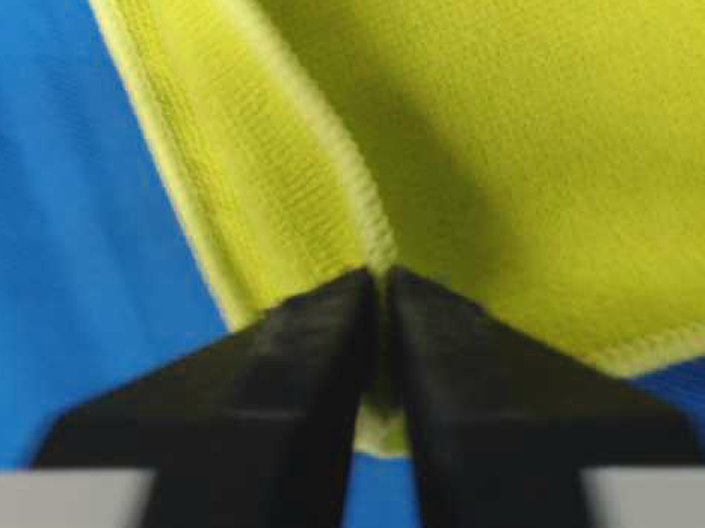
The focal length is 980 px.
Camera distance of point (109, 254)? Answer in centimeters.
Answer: 22.1 cm
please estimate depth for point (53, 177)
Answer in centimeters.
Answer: 22.5 cm
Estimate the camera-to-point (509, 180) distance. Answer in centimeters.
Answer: 18.6 cm
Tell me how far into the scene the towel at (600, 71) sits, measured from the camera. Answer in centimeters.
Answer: 18.5 cm
